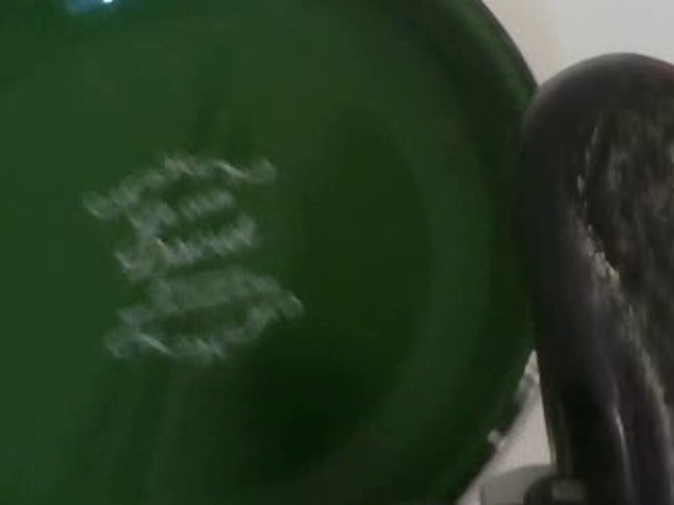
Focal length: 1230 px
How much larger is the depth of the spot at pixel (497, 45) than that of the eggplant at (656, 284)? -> 7 inches
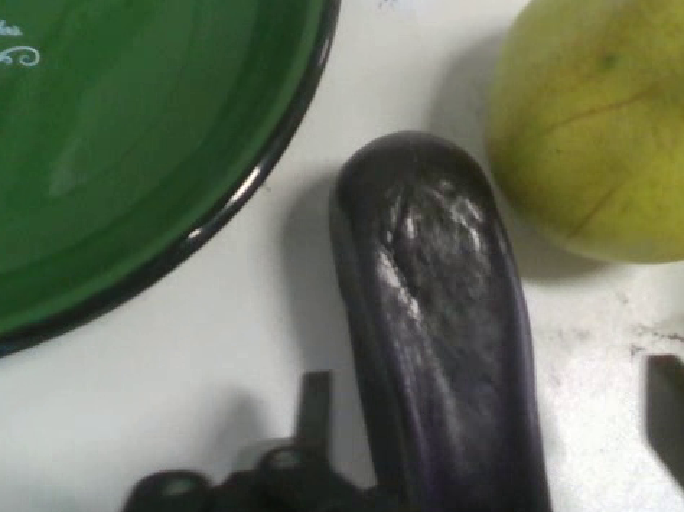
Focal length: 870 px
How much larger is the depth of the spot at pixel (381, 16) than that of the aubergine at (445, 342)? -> 2 inches
